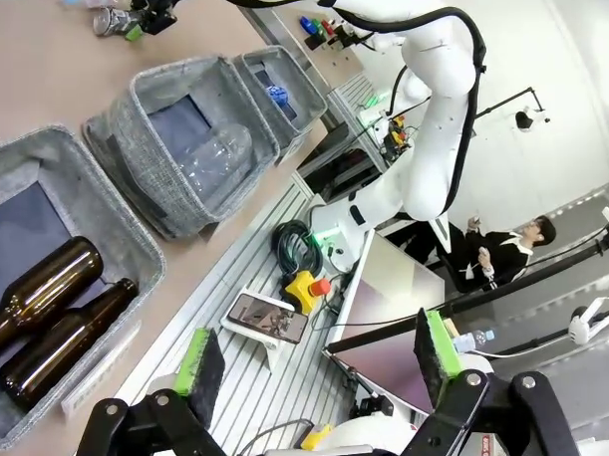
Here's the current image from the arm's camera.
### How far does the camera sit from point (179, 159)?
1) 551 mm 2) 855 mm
1

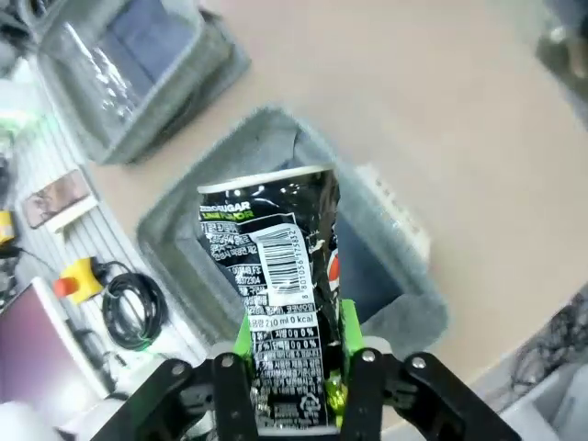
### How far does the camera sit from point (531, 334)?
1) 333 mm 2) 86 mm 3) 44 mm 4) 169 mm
1

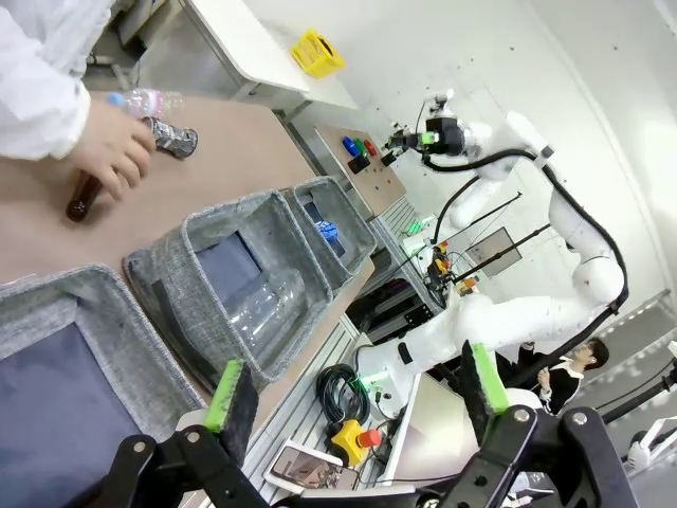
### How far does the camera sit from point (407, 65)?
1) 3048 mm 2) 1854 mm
1

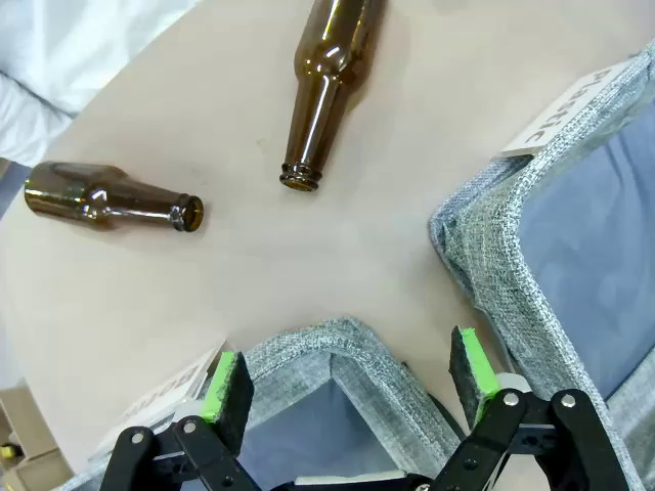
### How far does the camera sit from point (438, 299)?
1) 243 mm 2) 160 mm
1

